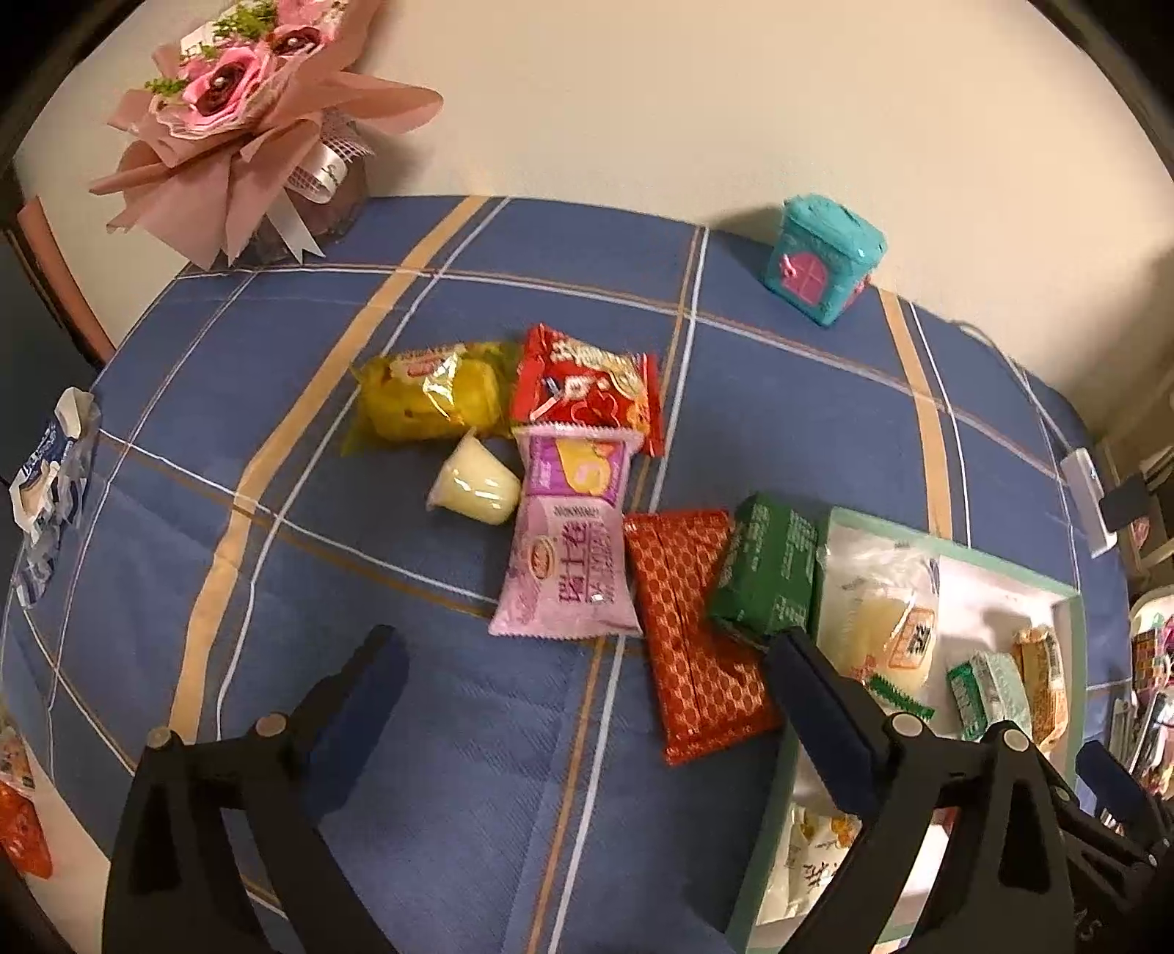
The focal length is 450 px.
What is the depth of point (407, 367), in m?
0.216
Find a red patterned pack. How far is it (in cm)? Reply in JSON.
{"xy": [711, 687], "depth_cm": 18.8}
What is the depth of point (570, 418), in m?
0.232
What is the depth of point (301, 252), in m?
0.313
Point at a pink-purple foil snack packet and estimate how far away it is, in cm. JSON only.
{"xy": [564, 588], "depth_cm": 18.9}
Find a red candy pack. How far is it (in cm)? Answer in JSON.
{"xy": [569, 382], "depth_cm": 22.1}
